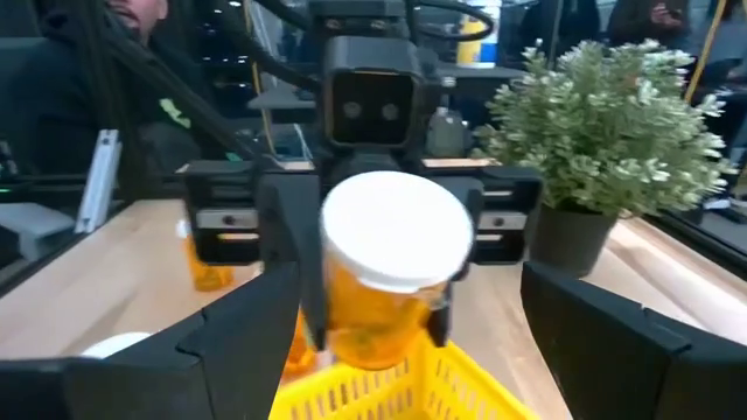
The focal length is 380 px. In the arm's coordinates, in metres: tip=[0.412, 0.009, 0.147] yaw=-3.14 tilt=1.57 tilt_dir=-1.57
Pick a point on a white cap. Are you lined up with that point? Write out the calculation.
White cap: at (398, 233)
Spot straight below the gripper: (417, 275)
Gap right in the image ~ -0.006 m
Gap up in the image ~ 0.005 m
Image right, in the arm's axes = (cos(yaw), sin(yaw)) = (cos(-3.14), sin(-3.14)) = (-1.000, -0.002)
Image up, in the arm's axes = (-sin(yaw), cos(yaw)) = (0.002, -1.000)
Move = gap right * image right + gap up * image up = -0.006 * (-1.000, -0.002) + 0.005 * (0.002, -1.000) = (0.006, -0.005) m
Goal = tip + move = (0.412, 0.009) + (0.006, -0.005) = (0.418, 0.004) m
Distance to move = sqrt(0.006**2 + (-0.005)**2) = 0.008 m
Lined up (within 0.02 m)? 0.008 < 0.02, so yes
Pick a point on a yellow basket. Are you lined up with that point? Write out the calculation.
Yellow basket: at (437, 386)
Spot straight below the gripper: (417, 275)
Gap right in the image ~ 0.020 m
Gap up in the image ~ 0.079 m (measured parallel to the ground, though from here the point appears below the landing spot)
Image right, in the arm's axes = (cos(yaw), sin(yaw)) = (cos(-3.14), sin(-3.14)) = (-1.000, -0.002)
Image up, in the arm's axes = (-sin(yaw), cos(yaw)) = (0.002, -1.000)
Move = gap right * image right + gap up * image up = 0.020 * (-1.000, -0.002) + 0.079 * (0.002, -1.000) = (-0.020, -0.079) m
Goal = tip + move = (0.412, 0.009) + (-0.020, -0.079) = (0.392, -0.070) m
Distance to move = sqrt((-0.020)**2 + (-0.079)**2) = 0.081 m
Lined up (within 0.02 m)? 0.081 >= 0.02, so no
